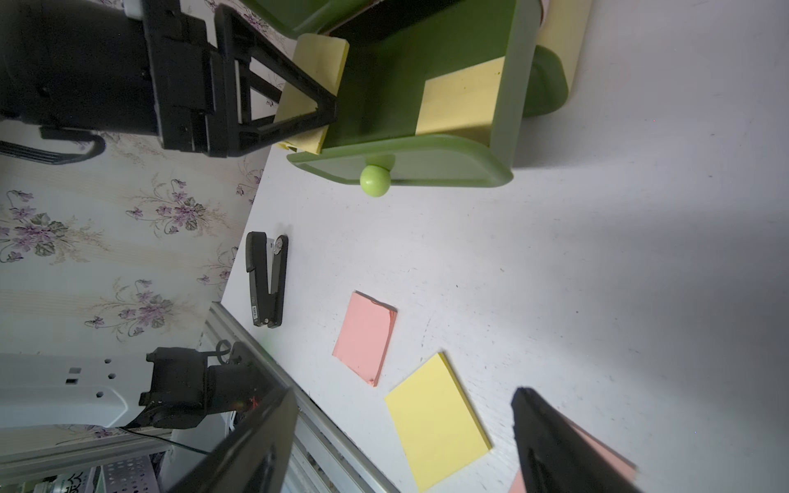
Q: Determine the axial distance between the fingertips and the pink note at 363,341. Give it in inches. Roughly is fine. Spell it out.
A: seven inches
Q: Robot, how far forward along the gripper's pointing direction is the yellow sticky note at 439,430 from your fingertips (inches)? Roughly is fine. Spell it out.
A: three inches
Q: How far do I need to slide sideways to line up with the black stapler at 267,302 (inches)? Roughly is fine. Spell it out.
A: left by eight inches
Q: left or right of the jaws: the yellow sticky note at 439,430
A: right
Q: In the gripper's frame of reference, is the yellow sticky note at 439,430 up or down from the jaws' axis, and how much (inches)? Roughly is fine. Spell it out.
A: down by six inches
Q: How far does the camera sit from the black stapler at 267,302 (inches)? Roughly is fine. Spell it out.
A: seventeen inches
